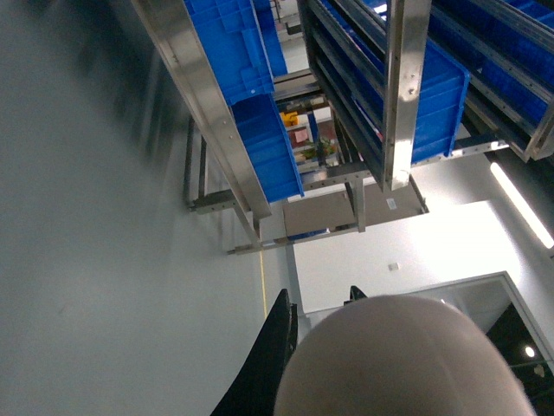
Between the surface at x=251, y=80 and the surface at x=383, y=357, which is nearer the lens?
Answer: surface at x=383, y=357
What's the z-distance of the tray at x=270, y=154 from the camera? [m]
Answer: 1.18
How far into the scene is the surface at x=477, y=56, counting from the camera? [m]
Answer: 1.51
